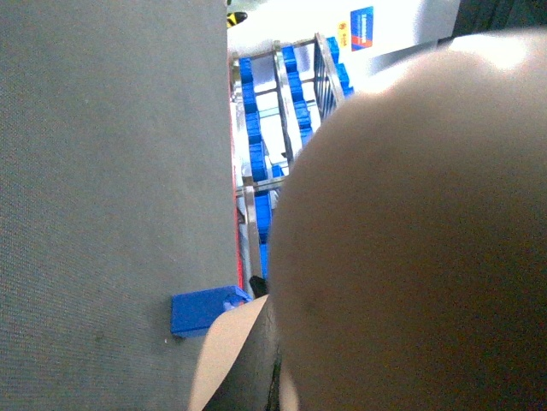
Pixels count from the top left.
I need to know which of the spot at (x=15, y=279) and the spot at (x=88, y=142) is farther from the camera. Use a full sentence.
Answer: Measured from the camera, the farther of the spot at (x=15, y=279) and the spot at (x=88, y=142) is the spot at (x=88, y=142).
Which would the camera see as farther away: the spot at (x=67, y=322) or the spot at (x=178, y=77)? Use a full sentence.
Answer: Of the spot at (x=67, y=322) and the spot at (x=178, y=77), the one farther from the camera is the spot at (x=178, y=77).
Estimate how far from the lens the spot at (x=43, y=278) is. Measure in m. Use a full sentence.
Answer: As far as I can tell, the spot at (x=43, y=278) is 0.245 m from the camera.
what depth is the spot at (x=156, y=288) at
Measure in m. Use a full sentence.
Answer: The spot at (x=156, y=288) sits 0.398 m from the camera.
Give me the depth of the spot at (x=31, y=169). Measure in m. Use a full sentence.
Answer: The range from the camera to the spot at (x=31, y=169) is 0.249 m.
If you stretched a string from the spot at (x=31, y=169) straight to the spot at (x=67, y=322), how long would it be in m? Use a full sentence.
Answer: The segment joining the spot at (x=31, y=169) and the spot at (x=67, y=322) has a length of 0.117 m.
what is distance between the spot at (x=15, y=279) and the spot at (x=156, y=288)
Measure in m. Use a full sentence.
Answer: The segment joining the spot at (x=15, y=279) and the spot at (x=156, y=288) has a length of 0.182 m.
